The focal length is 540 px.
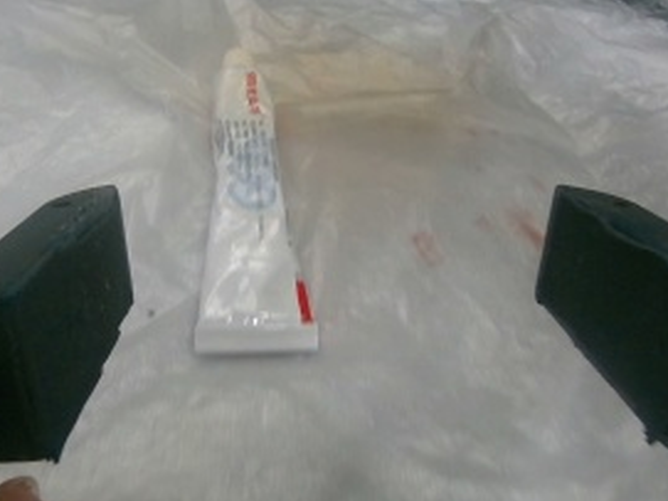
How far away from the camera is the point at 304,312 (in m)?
0.16

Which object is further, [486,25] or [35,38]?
[486,25]

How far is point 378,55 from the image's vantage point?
261 millimetres

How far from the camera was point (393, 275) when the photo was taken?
176 millimetres

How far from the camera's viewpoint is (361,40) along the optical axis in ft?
0.88

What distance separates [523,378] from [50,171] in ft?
0.54

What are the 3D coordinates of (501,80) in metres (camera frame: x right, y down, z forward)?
(0.080, -0.082, 0.261)

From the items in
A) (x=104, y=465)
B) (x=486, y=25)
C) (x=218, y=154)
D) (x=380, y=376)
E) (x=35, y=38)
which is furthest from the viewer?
(x=486, y=25)

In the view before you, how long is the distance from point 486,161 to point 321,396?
12.8 cm

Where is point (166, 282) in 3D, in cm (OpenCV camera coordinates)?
(-5.1, 1.0, 15.9)

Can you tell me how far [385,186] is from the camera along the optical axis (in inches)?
7.98

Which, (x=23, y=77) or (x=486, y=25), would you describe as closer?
(x=23, y=77)

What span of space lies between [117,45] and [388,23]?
0.454 feet

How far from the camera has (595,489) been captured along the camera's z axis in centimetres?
14.2

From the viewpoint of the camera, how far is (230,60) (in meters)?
0.22

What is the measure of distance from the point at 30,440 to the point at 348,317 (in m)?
0.10

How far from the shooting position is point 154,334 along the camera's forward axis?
0.15 metres
